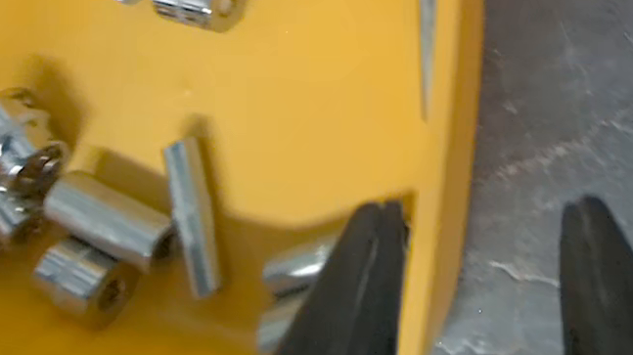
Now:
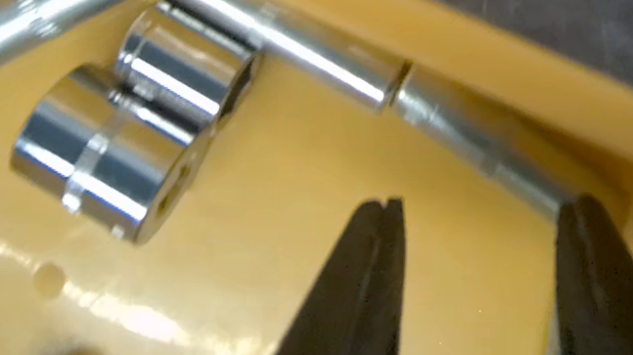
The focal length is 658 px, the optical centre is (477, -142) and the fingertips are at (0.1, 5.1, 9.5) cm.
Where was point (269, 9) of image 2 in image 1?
out of view
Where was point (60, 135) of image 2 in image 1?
out of view
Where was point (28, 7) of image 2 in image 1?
out of view
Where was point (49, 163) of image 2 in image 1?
[166, 1]
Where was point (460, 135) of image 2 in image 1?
out of view
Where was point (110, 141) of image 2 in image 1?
out of view
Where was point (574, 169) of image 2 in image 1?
out of view
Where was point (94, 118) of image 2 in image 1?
out of view
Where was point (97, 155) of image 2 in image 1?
out of view
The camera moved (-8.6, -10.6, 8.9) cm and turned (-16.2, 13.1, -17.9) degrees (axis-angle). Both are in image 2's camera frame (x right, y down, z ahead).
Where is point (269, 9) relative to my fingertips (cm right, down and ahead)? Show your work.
Same point in image 1: out of view, so can't triangulate
Estimated depth ≈ 11.8 cm
Right of the camera ≈ -3.7 cm
Down from the camera ≈ 2.5 cm
From the fingertips = (right, down, depth) − fingertips = (-3.7, 2.5, 11.8) − (0.1, 5.1, 9.5) = (-3.8, -2.6, 2.3) cm
Between the fingers? no
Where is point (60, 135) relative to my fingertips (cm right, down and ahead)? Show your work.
Same point in image 1: out of view, so can't triangulate
Estimated depth ≈ 11.0 cm
Right of the camera ≈ -7.0 cm
Down from the camera ≈ 4.3 cm
From the fingertips = (right, down, depth) − fingertips = (-7.0, 4.3, 11.0) − (0.1, 5.1, 9.5) = (-7.1, -0.8, 1.5) cm
Between the fingers? no
